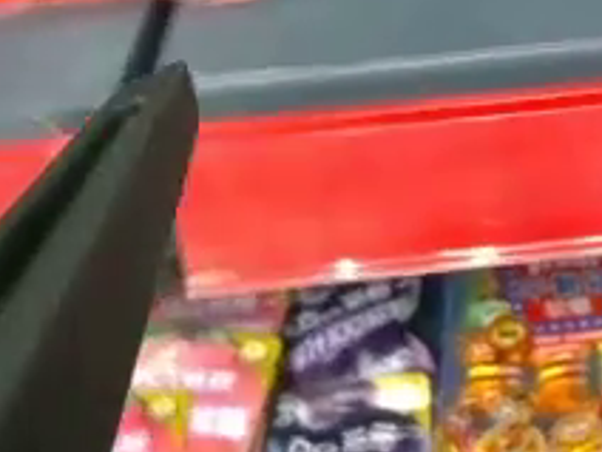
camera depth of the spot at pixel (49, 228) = 10.2 centimetres
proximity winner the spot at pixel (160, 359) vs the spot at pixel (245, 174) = The spot at pixel (245, 174)
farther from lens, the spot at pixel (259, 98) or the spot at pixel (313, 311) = The spot at pixel (313, 311)
